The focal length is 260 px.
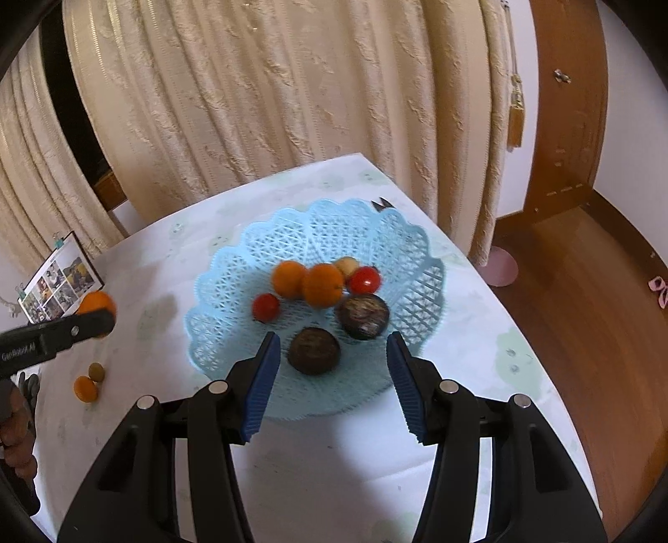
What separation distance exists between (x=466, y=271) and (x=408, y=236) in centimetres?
7.7

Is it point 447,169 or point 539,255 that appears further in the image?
point 539,255

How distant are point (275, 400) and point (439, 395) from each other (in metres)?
0.118

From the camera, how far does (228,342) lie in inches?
7.99

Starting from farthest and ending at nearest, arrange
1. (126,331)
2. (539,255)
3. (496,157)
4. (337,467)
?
(539,255) → (496,157) → (126,331) → (337,467)

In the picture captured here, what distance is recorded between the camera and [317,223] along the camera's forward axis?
0.890 feet

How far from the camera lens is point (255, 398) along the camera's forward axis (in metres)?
0.078

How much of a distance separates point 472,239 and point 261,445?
1.017 meters

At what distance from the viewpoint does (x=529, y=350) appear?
0.529ft

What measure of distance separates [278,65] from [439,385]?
620 millimetres

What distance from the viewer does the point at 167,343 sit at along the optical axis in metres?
0.250

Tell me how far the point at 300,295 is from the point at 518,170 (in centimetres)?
126.6

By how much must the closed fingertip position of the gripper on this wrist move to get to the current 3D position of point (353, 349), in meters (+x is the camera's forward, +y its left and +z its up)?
(0.073, -0.017, -0.025)

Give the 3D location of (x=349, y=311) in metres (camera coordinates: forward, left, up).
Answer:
(0.201, -0.014, -0.029)

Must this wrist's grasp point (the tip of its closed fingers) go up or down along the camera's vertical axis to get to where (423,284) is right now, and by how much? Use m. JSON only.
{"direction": "up", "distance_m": 0.028}

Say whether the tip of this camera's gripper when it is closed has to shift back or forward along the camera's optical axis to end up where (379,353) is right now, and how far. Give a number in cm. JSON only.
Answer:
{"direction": "forward", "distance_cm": 5.7}

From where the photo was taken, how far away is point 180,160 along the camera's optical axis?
1.650 ft

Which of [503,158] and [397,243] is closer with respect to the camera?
[397,243]

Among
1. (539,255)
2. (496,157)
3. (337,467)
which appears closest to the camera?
(337,467)

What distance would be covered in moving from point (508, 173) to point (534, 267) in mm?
498

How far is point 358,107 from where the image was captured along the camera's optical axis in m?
0.604

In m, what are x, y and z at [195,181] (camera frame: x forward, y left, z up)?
(0.557, 0.346, 0.237)

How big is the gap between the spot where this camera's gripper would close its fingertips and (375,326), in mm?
72

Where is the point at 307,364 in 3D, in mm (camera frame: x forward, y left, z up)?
(184, 18, -68)

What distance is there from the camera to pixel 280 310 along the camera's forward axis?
244mm

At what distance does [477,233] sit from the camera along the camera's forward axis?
91.3 centimetres
